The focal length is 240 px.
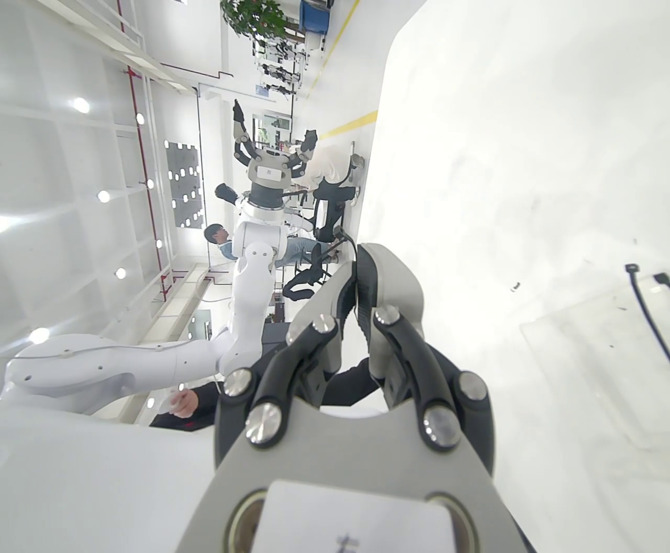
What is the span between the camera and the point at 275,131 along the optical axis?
236.51 inches

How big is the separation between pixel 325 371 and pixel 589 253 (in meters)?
0.217

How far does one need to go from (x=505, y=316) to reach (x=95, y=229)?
6.094 m

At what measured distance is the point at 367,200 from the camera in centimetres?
61.2

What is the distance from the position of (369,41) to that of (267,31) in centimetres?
300.3

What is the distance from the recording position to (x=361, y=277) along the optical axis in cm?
11.6

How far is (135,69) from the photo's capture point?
4687mm

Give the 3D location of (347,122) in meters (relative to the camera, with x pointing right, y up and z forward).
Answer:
(-0.108, 1.862, 3.175)

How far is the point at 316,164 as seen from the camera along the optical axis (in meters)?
2.233

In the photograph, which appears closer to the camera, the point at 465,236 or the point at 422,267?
the point at 465,236

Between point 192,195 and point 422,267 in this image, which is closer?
point 422,267

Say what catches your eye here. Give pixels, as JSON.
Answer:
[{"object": "thin black zip tie", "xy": [647, 309]}, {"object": "clear tray", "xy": [580, 360]}]

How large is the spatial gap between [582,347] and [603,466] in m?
0.079

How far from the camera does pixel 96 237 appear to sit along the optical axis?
13.450ft

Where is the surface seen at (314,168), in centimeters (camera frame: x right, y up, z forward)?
(-39.3, 86.3, 223.9)

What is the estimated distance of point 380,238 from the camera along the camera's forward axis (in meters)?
0.529

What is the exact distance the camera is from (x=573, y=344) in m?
0.185

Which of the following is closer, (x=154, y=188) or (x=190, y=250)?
(x=154, y=188)
